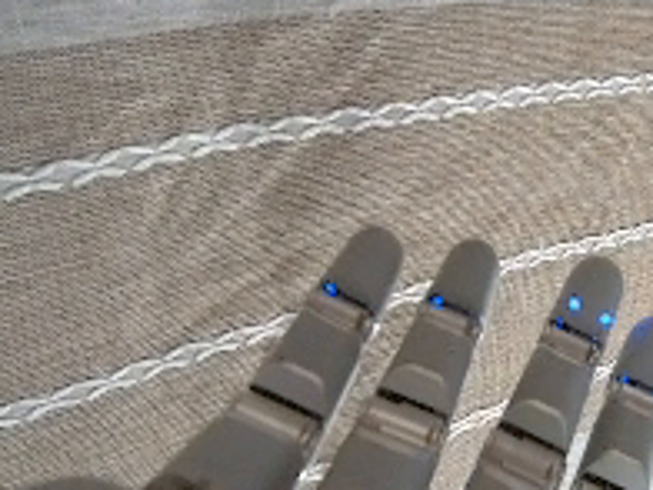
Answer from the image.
distance from camera to pixel [624, 58] (mm)? Tell me briefly.
Answer:
Maybe 543 mm.
What's the straight distance from pixel [324, 25] over to pixel [494, 91] (mm)? Tell me briefly.
Answer:
Just about 115 mm.
Give the depth of pixel [241, 48] relative to the camera. (Unit: mm) Tell me briefly.
Answer:
468 mm.
Pixel [334, 118] — depth (mm)? Tell me briefly.
Answer:
Looks like 486 mm.
